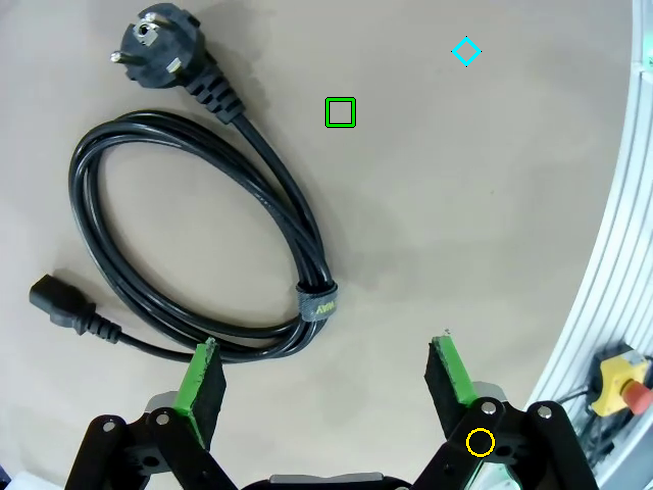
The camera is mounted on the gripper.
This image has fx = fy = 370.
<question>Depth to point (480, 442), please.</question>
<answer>about 81 mm</answer>
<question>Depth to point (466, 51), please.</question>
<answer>about 147 mm</answer>
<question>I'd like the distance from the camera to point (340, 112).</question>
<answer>about 159 mm</answer>
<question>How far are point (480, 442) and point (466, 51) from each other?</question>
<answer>about 160 mm</answer>
